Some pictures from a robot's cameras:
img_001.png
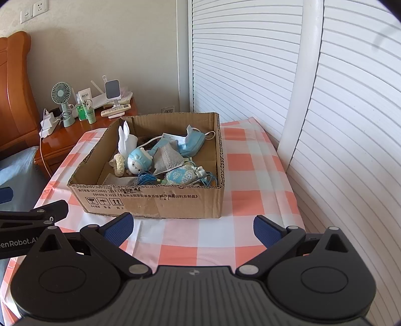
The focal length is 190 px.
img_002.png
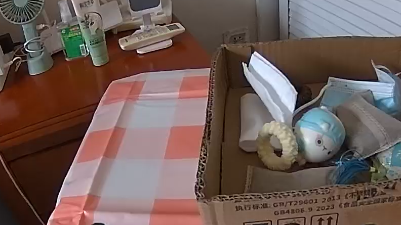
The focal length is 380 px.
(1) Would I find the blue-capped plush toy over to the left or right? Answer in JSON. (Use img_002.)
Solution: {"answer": "right"}
